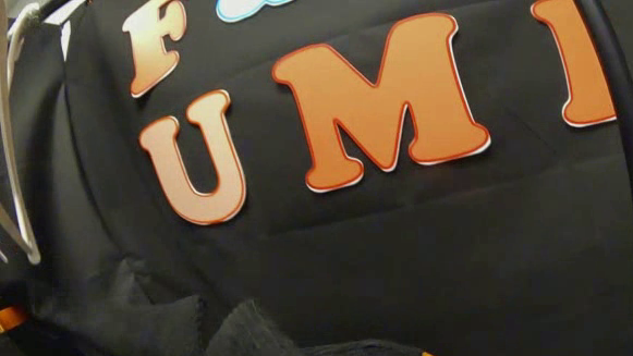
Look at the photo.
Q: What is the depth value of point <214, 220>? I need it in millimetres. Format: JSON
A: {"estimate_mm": 834}
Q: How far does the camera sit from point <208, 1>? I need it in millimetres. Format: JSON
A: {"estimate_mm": 796}
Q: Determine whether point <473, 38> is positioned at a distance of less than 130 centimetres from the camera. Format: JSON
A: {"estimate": true}
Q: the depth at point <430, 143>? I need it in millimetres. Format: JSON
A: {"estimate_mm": 621}
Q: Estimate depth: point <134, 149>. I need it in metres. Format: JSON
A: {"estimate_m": 0.913}
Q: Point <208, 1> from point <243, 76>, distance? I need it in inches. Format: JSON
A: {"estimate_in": 12.5}
